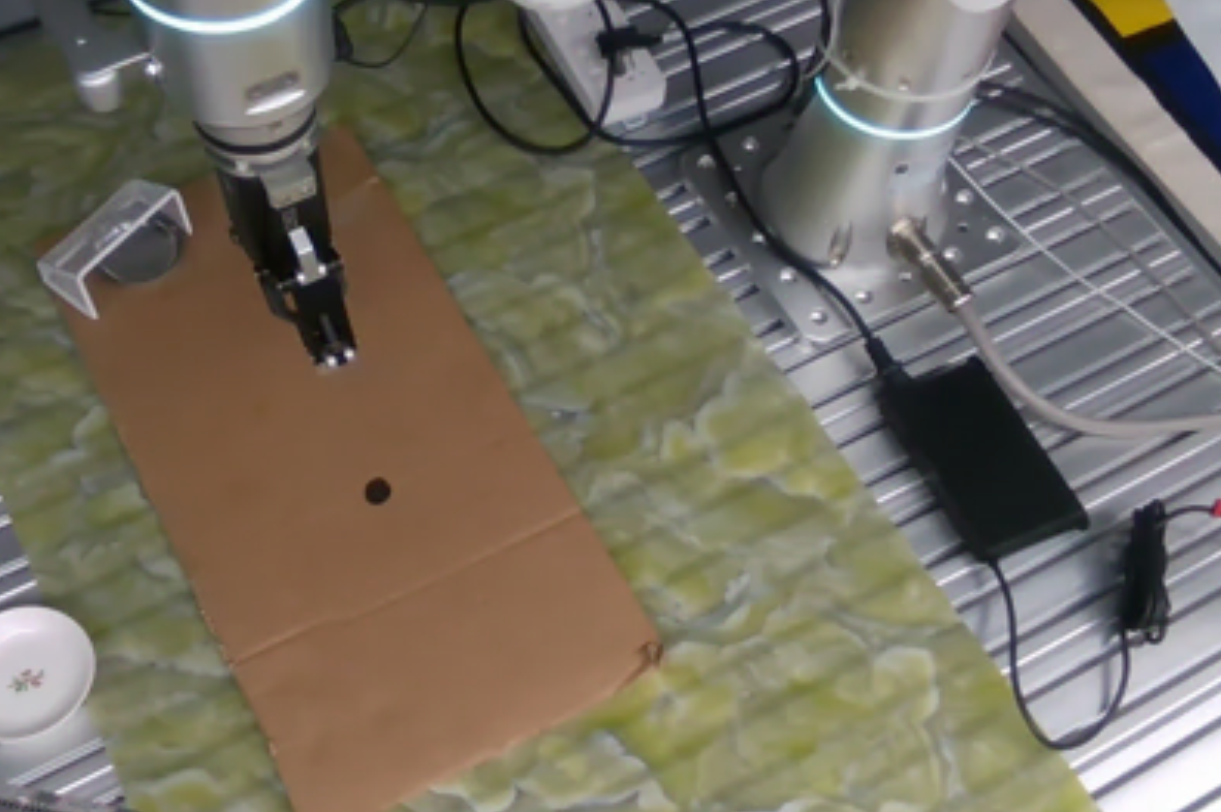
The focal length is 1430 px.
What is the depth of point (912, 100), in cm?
104.7
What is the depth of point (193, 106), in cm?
73.4
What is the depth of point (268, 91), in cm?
72.3
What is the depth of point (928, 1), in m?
0.965
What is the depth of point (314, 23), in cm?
71.6
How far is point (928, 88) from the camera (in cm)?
103.5
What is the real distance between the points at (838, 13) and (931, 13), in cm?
8.6
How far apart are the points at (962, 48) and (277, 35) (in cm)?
53.2
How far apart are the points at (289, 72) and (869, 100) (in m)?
0.510
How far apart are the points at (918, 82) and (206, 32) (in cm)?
55.7
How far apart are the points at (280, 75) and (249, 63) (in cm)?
2.1
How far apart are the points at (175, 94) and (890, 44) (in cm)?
52.7
